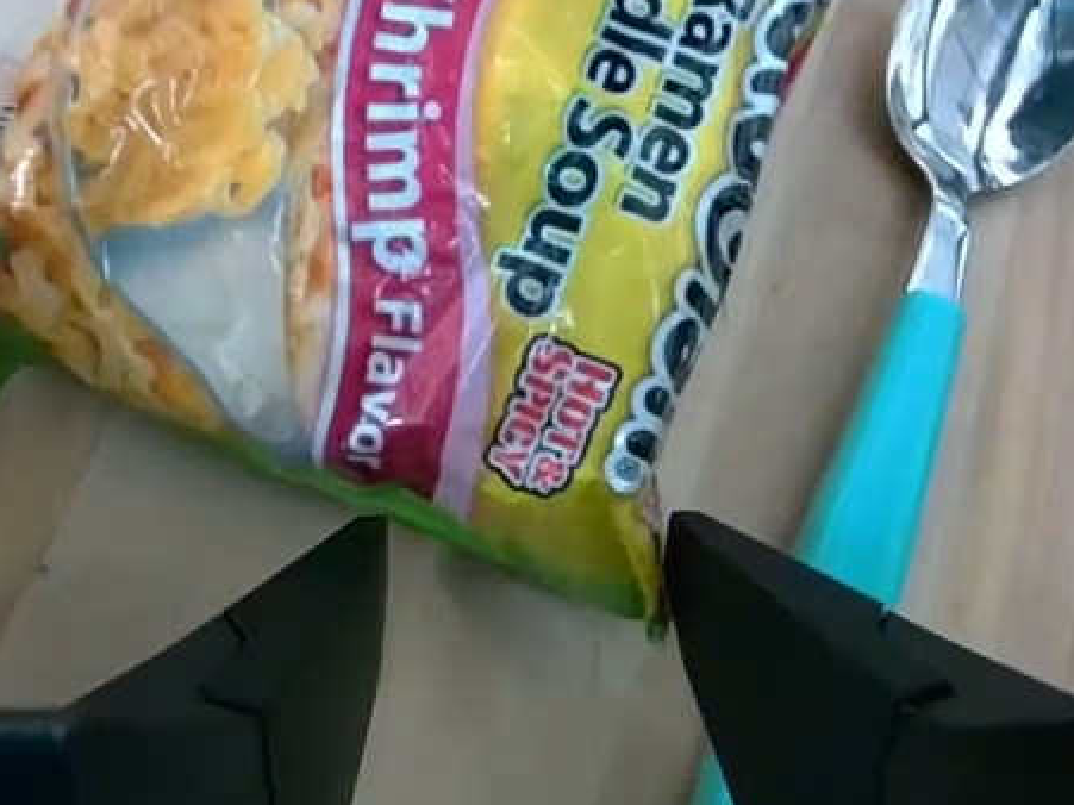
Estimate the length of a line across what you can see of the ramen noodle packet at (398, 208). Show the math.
Real size ≈ 9.0 cm
Edge pixels: (10, 105), (721, 294)
Size in the image = √((721 − 10)² + (294 − 105)²) = 736 px
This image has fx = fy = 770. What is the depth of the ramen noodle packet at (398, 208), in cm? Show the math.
Distance = focal length × real size ÷ size in the image = 770 × 9.0 ÷ 736 = 9.4 cm
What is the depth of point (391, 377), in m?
0.09
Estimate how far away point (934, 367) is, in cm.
12.1
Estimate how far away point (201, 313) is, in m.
0.09
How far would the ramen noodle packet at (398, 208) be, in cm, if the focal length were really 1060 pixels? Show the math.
Distance = focal length × real size ÷ size in the image = 1060 × 9.0 ÷ 736 = 13.0 cm
